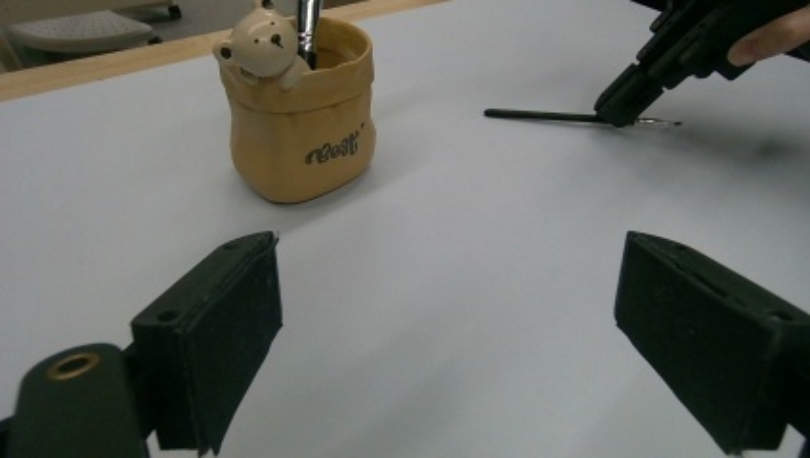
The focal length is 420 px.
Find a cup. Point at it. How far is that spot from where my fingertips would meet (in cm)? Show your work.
Where the fingertips would meet: at (441, 255), depth ≈ 11.4 cm
Cup: at (304, 124), depth ≈ 20.6 cm
Forward = object depth - fingertip depth = 20.6 - 11.4 = 9.2 cm
Right of the fingertips ≈ -6.0 cm
Down from the fingertips ≈ -5.9 cm
Total distance = √(forward² + right² + down²) = √(9.2² + (-6.0)² + (-5.9)²) = 12.5 cm
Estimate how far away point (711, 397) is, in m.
0.070
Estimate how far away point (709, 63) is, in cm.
24.6
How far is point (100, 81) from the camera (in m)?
0.322
